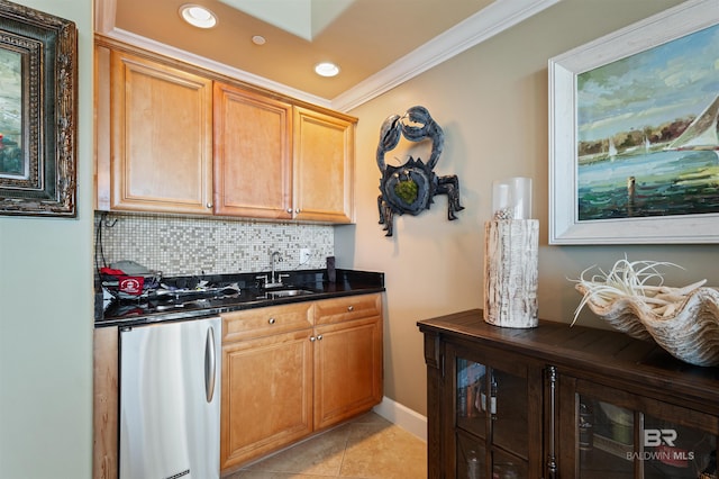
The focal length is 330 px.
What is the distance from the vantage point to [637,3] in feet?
4.26

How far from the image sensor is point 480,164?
1.86 meters

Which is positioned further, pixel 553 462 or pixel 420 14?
pixel 420 14

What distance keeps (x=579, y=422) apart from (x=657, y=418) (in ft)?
0.64

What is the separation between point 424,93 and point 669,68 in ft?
4.13

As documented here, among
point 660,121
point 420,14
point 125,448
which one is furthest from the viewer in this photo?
point 420,14

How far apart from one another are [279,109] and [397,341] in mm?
1825

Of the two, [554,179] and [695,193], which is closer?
[695,193]

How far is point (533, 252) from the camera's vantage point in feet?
4.33

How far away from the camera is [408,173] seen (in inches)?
86.8

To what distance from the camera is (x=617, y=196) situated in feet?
4.33

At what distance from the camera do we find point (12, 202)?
3.69 feet

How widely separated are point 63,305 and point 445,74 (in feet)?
7.34

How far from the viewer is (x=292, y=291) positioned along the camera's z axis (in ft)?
8.25

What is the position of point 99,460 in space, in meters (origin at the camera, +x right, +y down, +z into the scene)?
(-1.09, 0.93, 1.39)

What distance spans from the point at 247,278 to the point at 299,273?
1.45 ft

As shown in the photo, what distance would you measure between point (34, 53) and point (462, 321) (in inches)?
75.1

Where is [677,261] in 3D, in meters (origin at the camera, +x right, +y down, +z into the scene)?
(1.16, 0.08, 1.20)

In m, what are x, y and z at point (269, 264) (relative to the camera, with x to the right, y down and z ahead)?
(-0.71, 0.20, 2.59)

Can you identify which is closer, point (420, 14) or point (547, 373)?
point (547, 373)

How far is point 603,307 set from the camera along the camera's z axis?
1021 millimetres

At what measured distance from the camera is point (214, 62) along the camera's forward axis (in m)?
2.26

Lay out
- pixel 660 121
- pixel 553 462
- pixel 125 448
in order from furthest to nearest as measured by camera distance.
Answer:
pixel 125 448, pixel 660 121, pixel 553 462
